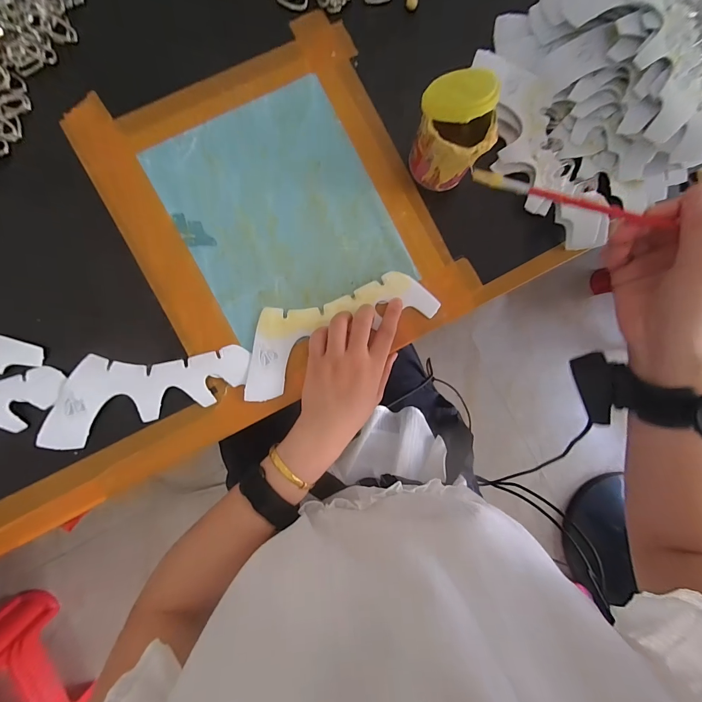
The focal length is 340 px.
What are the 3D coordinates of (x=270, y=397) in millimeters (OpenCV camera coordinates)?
(-83, 48, 348)

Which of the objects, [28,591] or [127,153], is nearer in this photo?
[127,153]

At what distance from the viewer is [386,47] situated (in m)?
0.570

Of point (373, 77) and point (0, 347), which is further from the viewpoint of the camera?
point (373, 77)

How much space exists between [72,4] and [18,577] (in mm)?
1270

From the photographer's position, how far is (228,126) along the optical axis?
358 millimetres

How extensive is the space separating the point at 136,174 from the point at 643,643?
549mm

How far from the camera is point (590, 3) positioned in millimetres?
323

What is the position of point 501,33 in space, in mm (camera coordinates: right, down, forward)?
(168, -356, 379)

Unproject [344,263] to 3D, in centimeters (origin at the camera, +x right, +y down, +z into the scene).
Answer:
(-0.7, -9.3, 36.3)

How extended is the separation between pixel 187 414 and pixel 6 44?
40.2 cm

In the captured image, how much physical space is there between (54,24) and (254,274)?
0.317m

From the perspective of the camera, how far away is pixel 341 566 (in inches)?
9.53

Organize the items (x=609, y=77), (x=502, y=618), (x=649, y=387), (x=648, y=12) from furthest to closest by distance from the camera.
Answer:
(x=609, y=77) → (x=648, y=12) → (x=649, y=387) → (x=502, y=618)

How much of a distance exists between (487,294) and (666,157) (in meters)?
0.216

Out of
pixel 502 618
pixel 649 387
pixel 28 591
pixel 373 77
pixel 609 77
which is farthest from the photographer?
pixel 28 591

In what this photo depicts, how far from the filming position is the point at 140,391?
1.098 feet

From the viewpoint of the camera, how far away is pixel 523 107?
1.188ft

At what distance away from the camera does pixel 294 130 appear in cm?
36.0

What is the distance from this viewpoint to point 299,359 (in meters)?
0.354

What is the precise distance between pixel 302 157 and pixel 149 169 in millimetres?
158

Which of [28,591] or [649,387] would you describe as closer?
[649,387]

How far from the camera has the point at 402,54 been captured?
573mm
